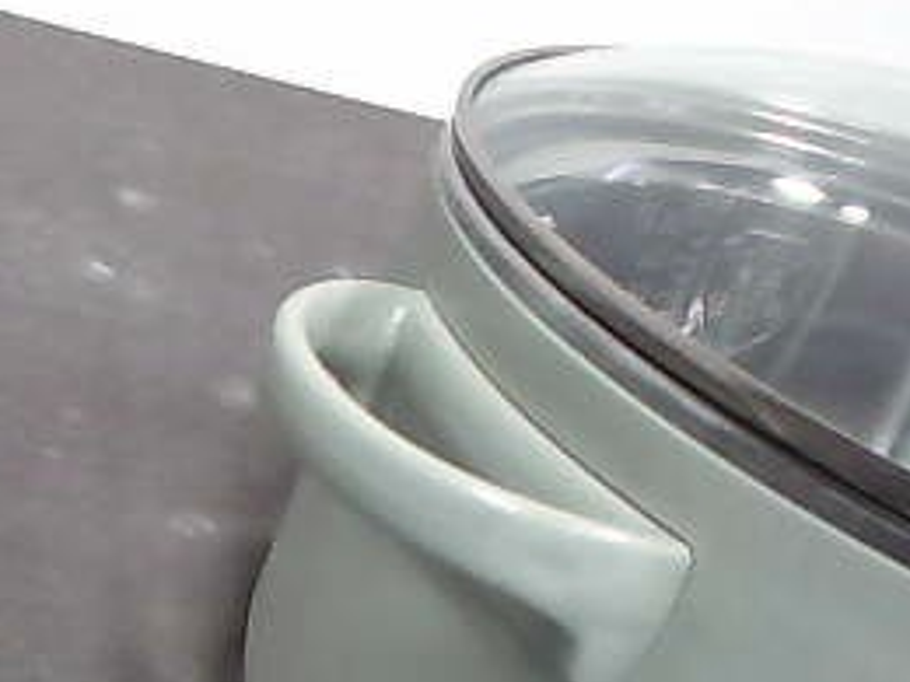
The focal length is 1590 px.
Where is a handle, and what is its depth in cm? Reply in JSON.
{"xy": [547, 536], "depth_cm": 20.1}
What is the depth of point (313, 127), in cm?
71.6
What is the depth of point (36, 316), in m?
0.482
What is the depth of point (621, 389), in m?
0.207
